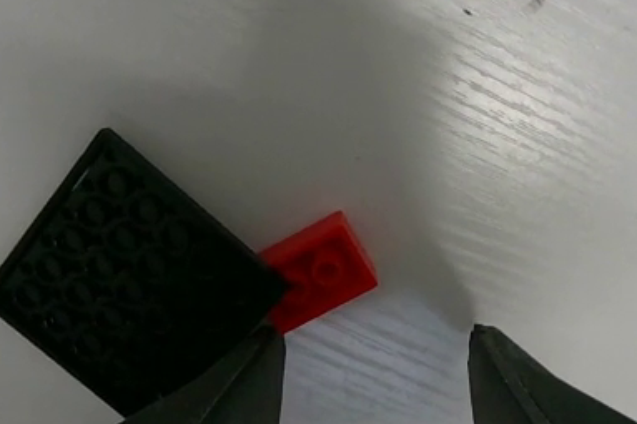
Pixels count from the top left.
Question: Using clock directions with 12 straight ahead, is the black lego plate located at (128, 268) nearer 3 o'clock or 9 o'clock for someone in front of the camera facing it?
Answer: 3 o'clock

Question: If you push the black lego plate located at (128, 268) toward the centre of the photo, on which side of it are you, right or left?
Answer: Left

